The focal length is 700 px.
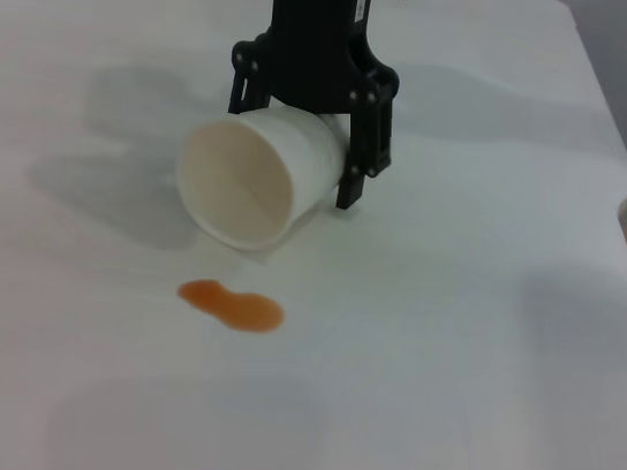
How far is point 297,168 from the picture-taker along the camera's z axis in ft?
1.118

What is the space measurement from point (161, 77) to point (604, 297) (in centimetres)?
32.6

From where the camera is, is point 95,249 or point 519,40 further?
point 519,40

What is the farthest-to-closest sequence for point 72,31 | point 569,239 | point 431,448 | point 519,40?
point 519,40, point 72,31, point 569,239, point 431,448

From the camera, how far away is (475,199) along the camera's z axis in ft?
1.436

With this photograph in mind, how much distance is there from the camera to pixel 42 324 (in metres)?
0.303

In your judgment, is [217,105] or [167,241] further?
[217,105]

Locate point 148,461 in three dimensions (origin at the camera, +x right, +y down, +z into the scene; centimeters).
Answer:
(-6.1, 8.3, 25.9)

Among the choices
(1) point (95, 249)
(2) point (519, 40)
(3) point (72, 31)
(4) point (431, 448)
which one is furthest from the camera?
(2) point (519, 40)

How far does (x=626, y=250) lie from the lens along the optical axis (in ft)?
1.377

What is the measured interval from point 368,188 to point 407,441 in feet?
0.602

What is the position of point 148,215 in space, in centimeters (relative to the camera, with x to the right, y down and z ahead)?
(-8.8, -1.0, 37.4)

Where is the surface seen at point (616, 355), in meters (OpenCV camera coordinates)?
(0.146, 0.058, 0.345)

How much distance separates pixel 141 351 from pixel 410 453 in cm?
11.9

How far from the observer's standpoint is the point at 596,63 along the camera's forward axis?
832 mm

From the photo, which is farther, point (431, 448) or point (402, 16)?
point (402, 16)

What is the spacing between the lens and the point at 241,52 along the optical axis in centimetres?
37.3

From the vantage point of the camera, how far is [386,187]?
434 millimetres

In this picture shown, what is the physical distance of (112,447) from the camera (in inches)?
10.27

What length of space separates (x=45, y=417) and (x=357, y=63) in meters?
0.215

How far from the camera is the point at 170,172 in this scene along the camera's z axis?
0.409 metres

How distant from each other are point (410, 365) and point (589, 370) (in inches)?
3.42

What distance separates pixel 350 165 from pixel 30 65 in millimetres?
252
